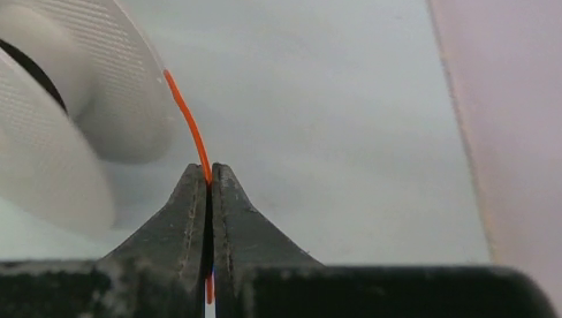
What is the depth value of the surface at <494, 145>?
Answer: roughly 25 in
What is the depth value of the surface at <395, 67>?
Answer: roughly 25 in
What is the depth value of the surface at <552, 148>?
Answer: roughly 23 in
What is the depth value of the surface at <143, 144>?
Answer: roughly 12 in
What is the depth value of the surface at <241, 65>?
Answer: roughly 20 in
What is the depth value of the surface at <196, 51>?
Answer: roughly 19 in
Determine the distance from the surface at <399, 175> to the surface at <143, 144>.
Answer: roughly 13 in
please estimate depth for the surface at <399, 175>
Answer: roughly 22 in
